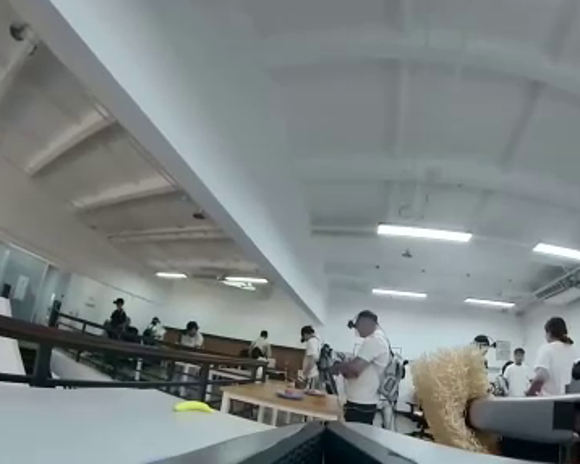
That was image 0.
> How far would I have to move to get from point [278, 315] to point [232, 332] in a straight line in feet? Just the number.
4.4
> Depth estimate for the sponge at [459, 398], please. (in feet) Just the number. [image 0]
0.4
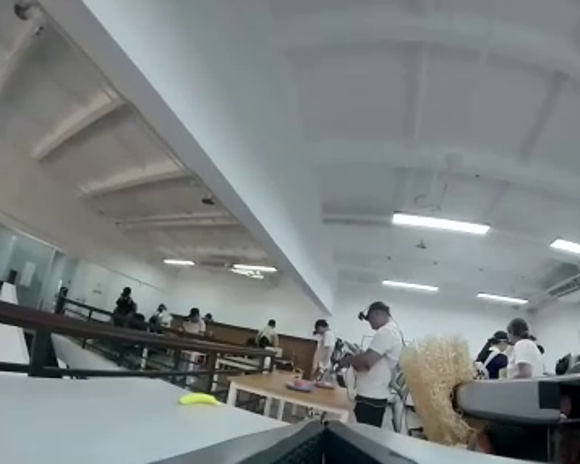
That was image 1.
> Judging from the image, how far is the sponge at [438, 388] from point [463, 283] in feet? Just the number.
22.7
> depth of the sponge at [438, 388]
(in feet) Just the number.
0.4
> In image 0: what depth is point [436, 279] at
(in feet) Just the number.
17.8
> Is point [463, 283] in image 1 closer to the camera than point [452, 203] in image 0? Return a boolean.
false
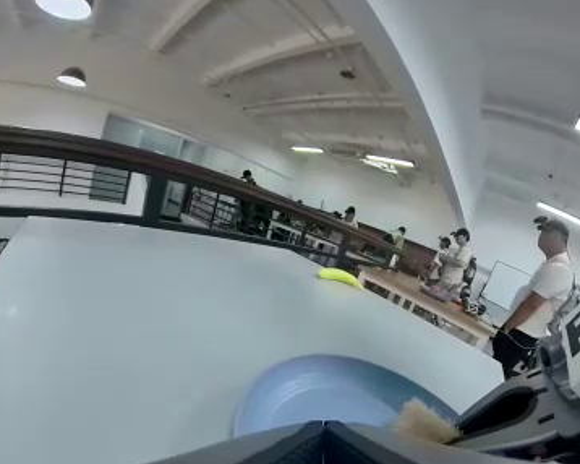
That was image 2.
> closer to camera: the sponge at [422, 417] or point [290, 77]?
sponge at [422, 417]
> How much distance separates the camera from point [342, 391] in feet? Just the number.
0.7
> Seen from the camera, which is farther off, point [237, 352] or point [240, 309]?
point [240, 309]
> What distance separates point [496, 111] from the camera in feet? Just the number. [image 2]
9.5
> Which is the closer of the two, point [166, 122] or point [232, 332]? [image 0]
point [166, 122]
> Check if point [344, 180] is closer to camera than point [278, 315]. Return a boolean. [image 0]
true
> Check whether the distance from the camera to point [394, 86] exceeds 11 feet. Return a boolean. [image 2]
false
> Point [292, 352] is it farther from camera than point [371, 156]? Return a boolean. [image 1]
true
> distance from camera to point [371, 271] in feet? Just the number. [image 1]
19.9
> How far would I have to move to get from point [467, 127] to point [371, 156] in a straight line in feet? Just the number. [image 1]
4.3
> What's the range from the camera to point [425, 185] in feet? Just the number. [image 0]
11.3
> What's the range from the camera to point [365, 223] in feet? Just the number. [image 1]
14.8
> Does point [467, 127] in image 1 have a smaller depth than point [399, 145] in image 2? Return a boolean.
true
